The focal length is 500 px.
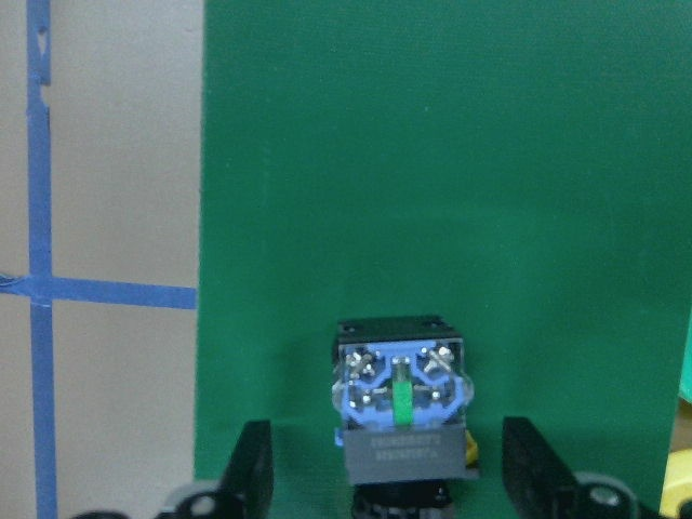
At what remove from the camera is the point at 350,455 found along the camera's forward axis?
13.4 cm

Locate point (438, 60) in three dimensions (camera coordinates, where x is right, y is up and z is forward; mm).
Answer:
(26, 57, 143)

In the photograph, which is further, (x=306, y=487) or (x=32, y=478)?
(x=32, y=478)

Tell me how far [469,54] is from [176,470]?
216 millimetres

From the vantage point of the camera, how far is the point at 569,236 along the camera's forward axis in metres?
0.148

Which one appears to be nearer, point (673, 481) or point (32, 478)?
point (673, 481)

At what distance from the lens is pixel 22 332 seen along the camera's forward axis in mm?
228

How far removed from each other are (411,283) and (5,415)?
20.8 cm

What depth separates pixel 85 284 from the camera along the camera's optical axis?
225mm

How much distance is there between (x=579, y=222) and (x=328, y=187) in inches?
2.93

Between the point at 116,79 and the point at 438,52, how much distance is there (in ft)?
0.471

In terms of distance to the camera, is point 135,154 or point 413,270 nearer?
point 413,270

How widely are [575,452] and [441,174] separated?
0.316ft

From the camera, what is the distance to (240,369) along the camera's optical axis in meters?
0.154

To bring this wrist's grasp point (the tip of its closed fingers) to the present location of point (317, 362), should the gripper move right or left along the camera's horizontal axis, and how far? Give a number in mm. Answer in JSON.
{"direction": "left", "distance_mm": 21}

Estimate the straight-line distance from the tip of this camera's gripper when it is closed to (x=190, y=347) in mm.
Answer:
108

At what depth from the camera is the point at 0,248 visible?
0.733ft

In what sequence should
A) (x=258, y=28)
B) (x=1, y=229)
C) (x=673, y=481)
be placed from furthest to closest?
(x=1, y=229), (x=673, y=481), (x=258, y=28)

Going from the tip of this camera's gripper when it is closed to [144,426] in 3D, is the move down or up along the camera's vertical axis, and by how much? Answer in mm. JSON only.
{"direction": "down", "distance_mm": 20}

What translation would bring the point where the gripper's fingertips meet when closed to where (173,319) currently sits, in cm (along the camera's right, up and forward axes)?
(-9.0, 3.1, 6.6)

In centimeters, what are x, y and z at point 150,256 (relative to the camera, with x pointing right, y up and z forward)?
(-8.7, 0.1, 22.3)

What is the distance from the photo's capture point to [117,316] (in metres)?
0.226

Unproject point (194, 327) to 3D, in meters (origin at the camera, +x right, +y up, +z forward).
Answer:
(-0.069, -0.030, 0.226)

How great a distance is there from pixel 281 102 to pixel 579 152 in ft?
0.285

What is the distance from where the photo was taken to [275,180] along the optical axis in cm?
14.7

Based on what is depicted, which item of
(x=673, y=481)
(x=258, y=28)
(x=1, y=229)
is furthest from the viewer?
(x=1, y=229)

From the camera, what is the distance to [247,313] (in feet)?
0.499
